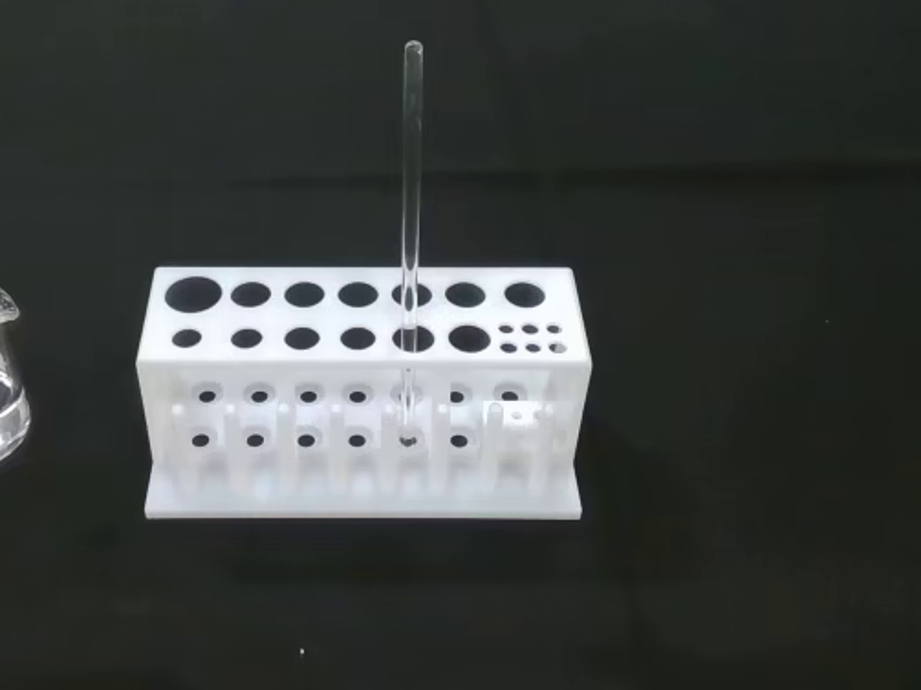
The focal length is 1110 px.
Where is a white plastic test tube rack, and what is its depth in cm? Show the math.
Pixel: (268, 365)
Endpoints: (141, 392), (585, 392)
Apparent size = 585 - 141 = 444 px
Actual size ~ 22.7 cm
Distance from the camera = focal length * actual size / apparent size = 1110 * 22.7 / 444 = 56.8 cm
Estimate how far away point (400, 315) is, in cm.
58.1
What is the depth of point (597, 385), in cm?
66.2
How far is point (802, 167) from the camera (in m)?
0.819
